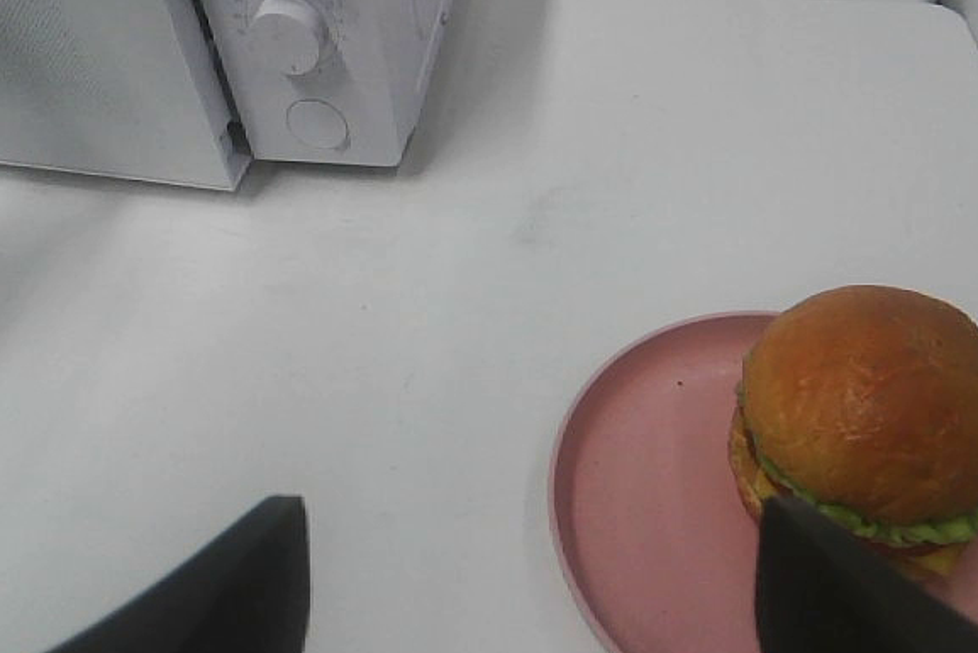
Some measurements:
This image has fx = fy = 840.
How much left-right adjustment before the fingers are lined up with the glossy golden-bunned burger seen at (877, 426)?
right 11.4 centimeters
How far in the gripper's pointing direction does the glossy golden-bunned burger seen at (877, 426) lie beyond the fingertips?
around 14.5 centimeters
